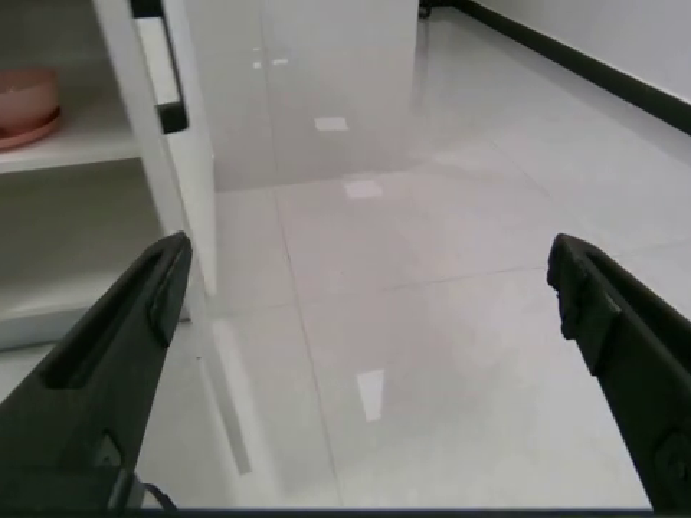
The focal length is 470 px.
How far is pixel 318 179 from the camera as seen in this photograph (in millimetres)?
1441

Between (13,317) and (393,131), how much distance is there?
3.440 ft

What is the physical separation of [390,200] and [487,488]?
0.732 metres

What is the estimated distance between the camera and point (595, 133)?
4.842 ft

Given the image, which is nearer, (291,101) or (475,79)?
(291,101)

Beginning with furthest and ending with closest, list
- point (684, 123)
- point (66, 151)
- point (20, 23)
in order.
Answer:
1. point (684, 123)
2. point (20, 23)
3. point (66, 151)

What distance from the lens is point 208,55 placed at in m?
1.149

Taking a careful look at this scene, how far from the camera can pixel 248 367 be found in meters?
0.861

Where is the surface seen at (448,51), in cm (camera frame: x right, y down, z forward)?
(44.5, -89.6, 204.3)

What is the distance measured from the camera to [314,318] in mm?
942

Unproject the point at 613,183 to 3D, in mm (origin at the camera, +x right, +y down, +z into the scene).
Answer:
(730, -204, 1286)

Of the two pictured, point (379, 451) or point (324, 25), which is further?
point (324, 25)

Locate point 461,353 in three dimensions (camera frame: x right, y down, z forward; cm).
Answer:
(21.7, 17.8, 88.3)

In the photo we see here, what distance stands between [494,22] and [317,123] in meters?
1.436

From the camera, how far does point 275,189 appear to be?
4.268 ft

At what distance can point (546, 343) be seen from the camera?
89.8cm

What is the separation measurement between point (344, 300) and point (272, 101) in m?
0.612

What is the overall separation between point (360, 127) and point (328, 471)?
0.964 meters

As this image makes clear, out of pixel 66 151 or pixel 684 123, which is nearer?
pixel 66 151

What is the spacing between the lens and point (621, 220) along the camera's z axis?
116.9cm

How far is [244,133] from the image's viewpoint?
1.297 m

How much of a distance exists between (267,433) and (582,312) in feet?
2.424

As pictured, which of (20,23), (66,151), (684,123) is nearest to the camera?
(66,151)
